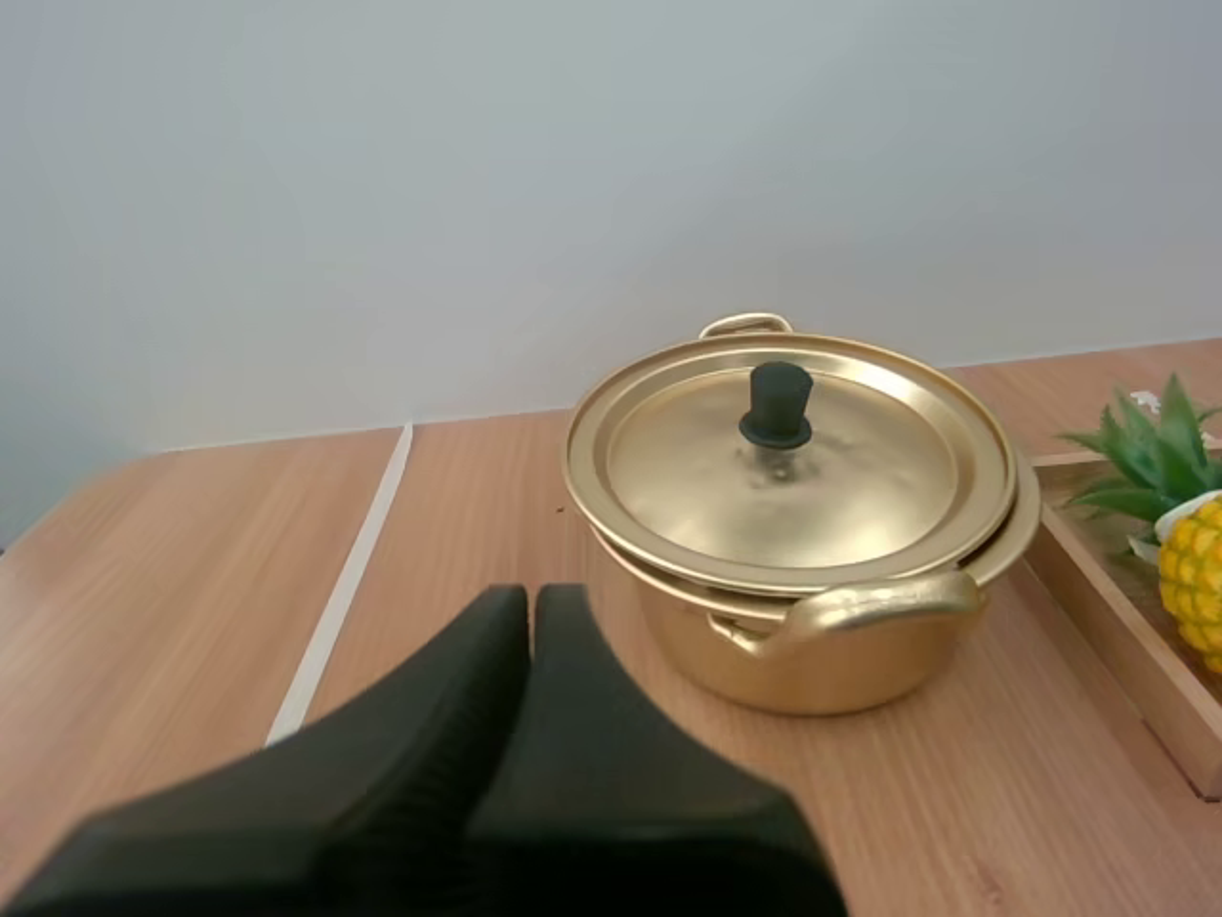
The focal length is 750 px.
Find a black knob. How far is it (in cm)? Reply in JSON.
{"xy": [774, 425], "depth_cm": 27.8}
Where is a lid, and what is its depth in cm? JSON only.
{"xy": [770, 463], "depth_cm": 27.7}
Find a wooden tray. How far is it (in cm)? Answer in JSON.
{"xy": [1104, 591], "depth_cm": 27.6}
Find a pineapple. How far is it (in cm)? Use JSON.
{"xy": [1165, 486], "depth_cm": 28.1}
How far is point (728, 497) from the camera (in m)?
0.267
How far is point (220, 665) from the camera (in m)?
0.325
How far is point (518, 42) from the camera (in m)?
0.383
